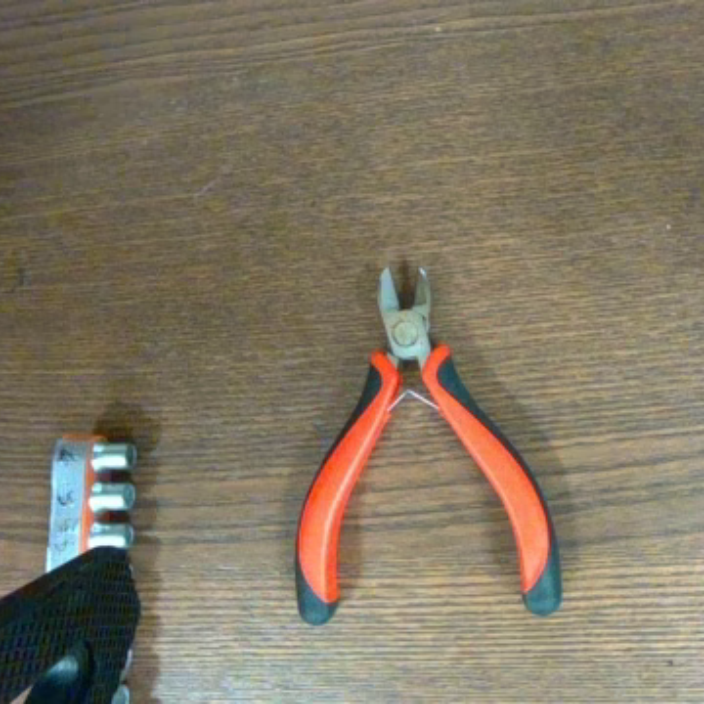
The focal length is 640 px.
need to line the fingers up with the small orange bit holder @ [87, 503], which way, left or right?
Answer:
left
What's the along-axis gap between the gripper tips and the small orange bit holder @ [87, 503], in inches? Roughly is fine. Digits only.
Answer:
3
